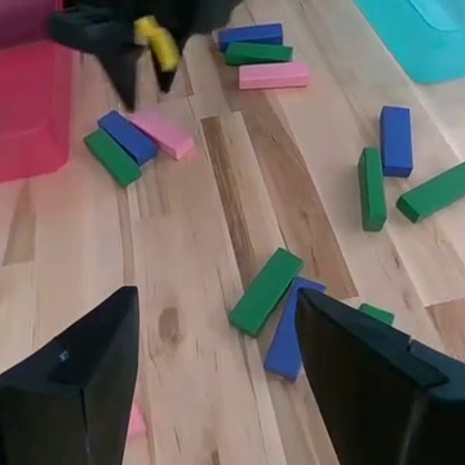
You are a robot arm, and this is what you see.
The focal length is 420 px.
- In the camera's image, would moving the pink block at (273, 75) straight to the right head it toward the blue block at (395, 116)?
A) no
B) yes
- B
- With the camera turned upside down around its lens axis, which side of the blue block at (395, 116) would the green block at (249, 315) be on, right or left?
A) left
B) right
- B
